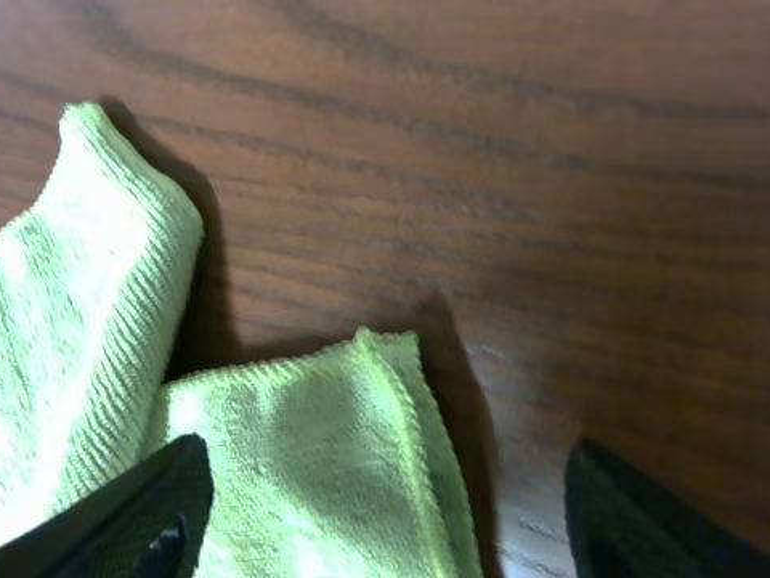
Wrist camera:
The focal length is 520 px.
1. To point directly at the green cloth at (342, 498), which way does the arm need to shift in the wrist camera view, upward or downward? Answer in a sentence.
Per the wrist feed, pointing the jaws at the green cloth needs a move down.
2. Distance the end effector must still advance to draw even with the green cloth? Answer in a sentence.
In the gripper's forward direction, the gap from the tips to the green cloth measures 0.8 centimetres.
